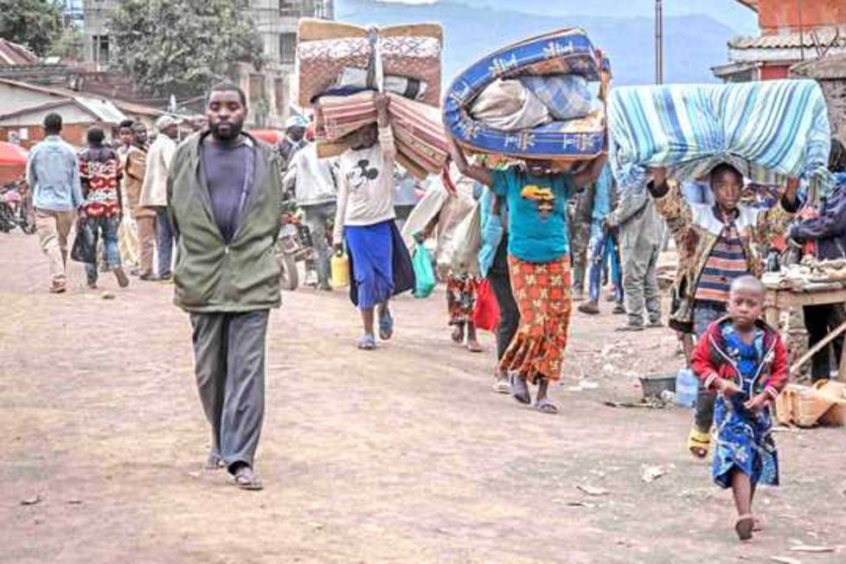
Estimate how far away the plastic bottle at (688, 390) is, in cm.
1059.4
